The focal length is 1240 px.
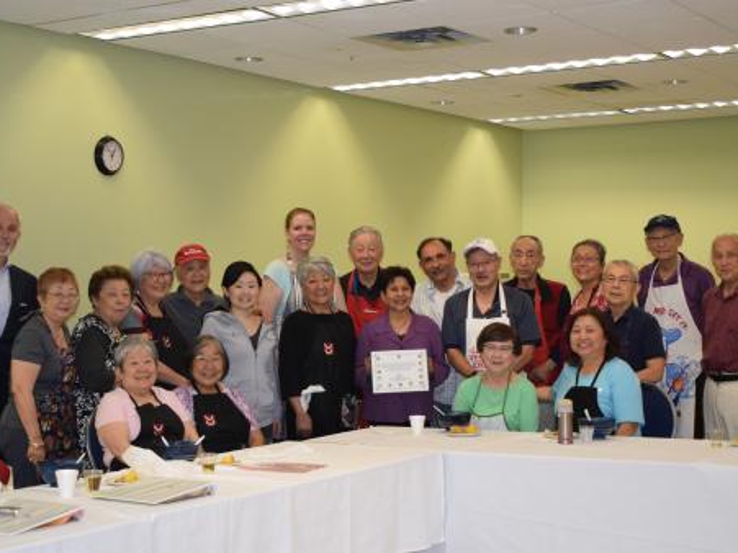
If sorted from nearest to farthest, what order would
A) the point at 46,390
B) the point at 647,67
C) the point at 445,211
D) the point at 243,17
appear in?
the point at 46,390
the point at 243,17
the point at 647,67
the point at 445,211

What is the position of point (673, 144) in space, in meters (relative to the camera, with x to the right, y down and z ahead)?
(2.99, -1.29, 12.18)

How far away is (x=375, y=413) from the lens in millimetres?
5750

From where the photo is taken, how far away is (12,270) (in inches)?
237

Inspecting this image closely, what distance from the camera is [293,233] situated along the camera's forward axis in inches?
250

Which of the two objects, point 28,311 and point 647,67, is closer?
point 28,311

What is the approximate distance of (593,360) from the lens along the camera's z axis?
524 centimetres

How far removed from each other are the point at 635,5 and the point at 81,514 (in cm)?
447

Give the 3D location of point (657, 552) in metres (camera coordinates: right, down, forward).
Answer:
(1.01, 0.96, 4.33)

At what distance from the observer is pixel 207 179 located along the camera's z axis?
8.51 meters

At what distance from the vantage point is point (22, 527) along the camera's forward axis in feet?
10.2

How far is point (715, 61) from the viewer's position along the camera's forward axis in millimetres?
8475

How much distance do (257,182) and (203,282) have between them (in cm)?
286

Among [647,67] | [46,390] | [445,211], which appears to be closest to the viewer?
[46,390]

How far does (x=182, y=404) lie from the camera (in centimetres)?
499

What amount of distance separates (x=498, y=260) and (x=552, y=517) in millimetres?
1748

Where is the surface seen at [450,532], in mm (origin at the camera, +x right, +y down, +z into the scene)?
(311, 972, 4711)

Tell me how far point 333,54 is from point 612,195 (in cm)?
528

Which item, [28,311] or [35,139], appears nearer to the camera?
[28,311]

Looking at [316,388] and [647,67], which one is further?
[647,67]

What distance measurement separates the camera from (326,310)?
5.85 metres

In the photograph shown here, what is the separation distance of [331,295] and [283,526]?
7.00ft

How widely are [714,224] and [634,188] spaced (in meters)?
0.90
